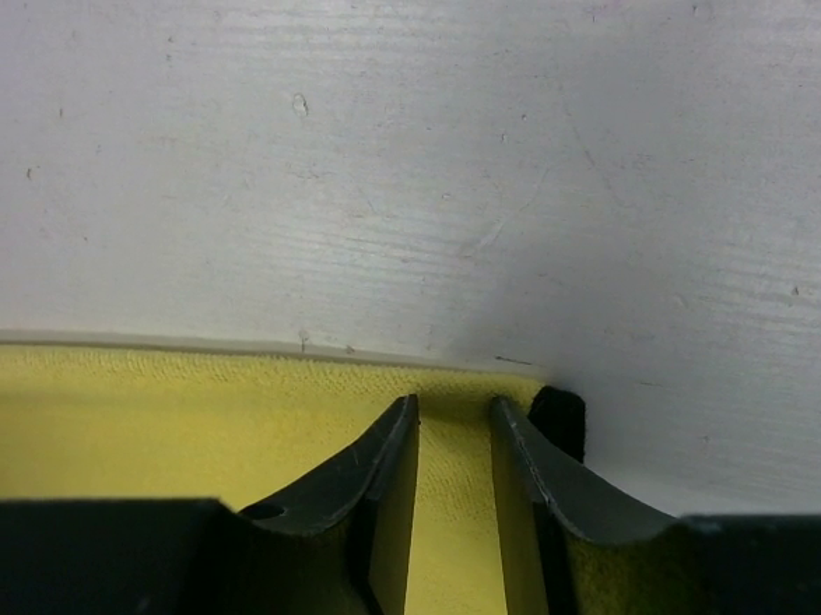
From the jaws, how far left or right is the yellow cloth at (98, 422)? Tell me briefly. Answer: I'd say 14.0 centimeters to the left.
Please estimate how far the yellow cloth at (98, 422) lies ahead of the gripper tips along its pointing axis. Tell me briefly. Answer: About 3.1 centimeters, forward only.
